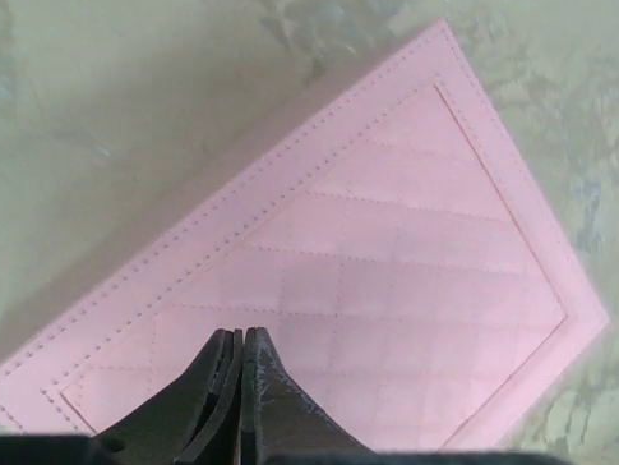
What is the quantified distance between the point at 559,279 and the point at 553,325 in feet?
0.074

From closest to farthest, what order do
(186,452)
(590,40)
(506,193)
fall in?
(186,452) < (506,193) < (590,40)

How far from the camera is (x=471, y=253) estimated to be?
0.818 ft

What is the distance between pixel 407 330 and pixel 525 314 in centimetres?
6.5

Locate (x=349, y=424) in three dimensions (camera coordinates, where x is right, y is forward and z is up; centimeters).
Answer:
(1.6, 23.1, -8.1)

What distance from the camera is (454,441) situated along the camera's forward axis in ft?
0.833

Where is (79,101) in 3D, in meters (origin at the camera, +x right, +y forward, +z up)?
(-0.116, 0.271, 0.066)

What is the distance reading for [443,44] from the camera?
0.233 m

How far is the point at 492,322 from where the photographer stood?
0.258 meters

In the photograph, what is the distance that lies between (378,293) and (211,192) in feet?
0.268

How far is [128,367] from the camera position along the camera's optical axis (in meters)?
0.190

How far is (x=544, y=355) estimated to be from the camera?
0.272 meters

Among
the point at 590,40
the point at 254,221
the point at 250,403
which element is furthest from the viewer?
the point at 590,40

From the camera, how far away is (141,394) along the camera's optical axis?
0.193m

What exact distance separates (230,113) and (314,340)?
145 millimetres

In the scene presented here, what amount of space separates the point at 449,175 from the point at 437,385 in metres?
0.093

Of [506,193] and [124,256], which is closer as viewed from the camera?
[124,256]

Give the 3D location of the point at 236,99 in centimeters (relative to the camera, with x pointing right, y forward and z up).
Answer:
(-4.1, 30.5, 7.4)

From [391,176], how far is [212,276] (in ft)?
0.276

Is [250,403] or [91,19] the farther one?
[91,19]

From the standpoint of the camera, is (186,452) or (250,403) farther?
(250,403)

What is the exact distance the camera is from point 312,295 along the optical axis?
21.8 cm

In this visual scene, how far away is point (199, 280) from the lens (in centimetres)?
19.8
